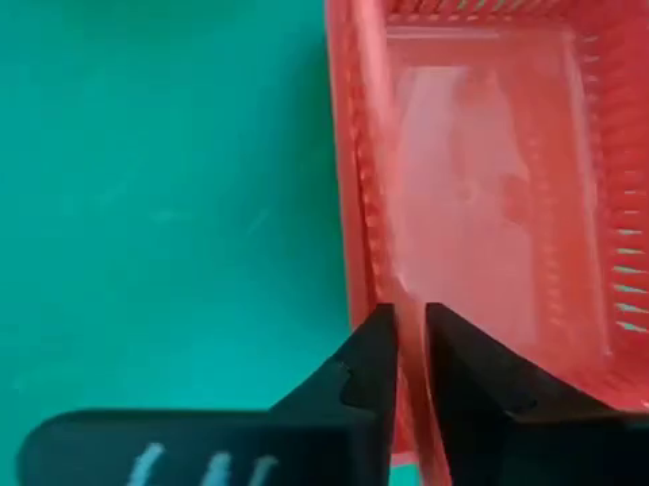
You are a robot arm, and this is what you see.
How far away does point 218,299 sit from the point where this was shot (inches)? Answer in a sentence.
It's about 6.6 inches away.

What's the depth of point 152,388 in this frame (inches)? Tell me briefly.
Depth: 6.6 inches.

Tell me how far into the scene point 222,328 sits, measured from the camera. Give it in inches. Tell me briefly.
Roughly 6.7 inches.

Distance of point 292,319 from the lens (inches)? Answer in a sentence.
That's 6.8 inches.

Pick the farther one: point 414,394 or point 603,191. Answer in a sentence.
Point 603,191 is farther.

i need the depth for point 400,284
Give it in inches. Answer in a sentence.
Its depth is about 3.8 inches.

